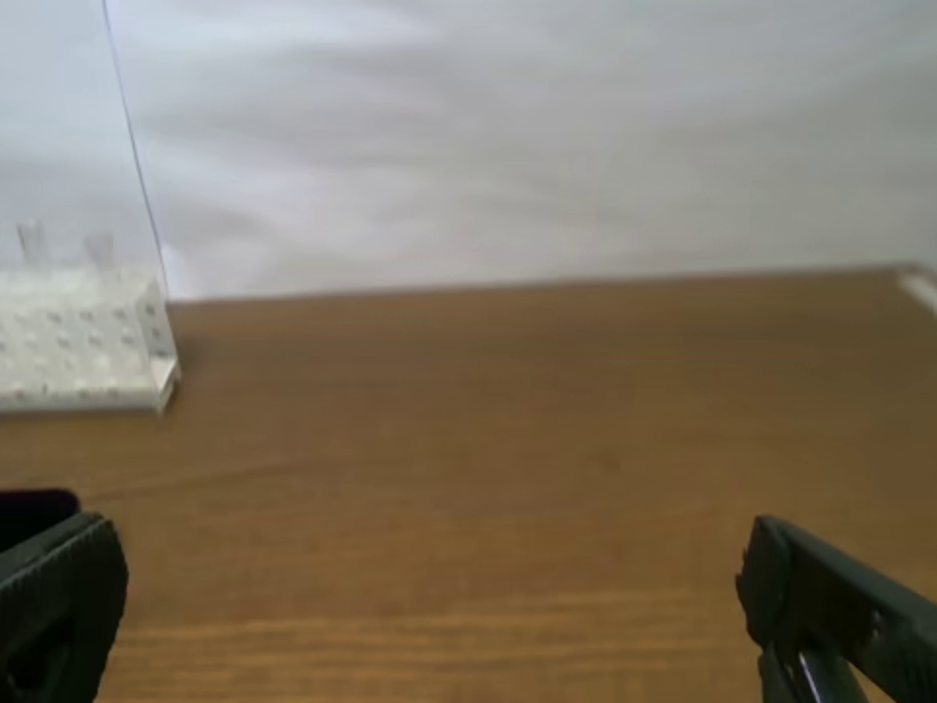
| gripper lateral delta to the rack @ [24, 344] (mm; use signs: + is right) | -301 |
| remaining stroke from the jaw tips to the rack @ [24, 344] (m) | 0.282 |
